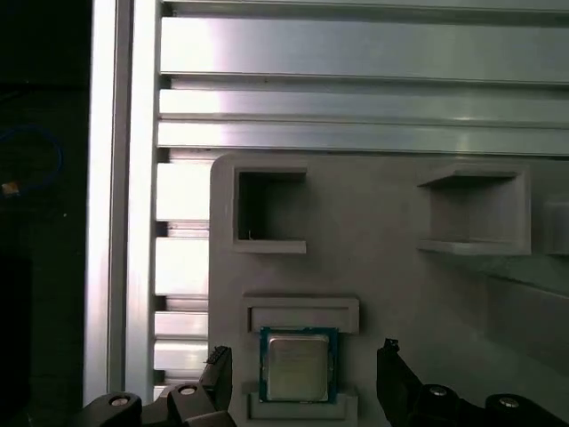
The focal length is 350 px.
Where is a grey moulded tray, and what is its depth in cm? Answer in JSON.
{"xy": [476, 206], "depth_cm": 17.2}
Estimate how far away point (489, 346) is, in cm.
18.3
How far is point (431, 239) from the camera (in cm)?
17.9
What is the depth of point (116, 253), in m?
0.191
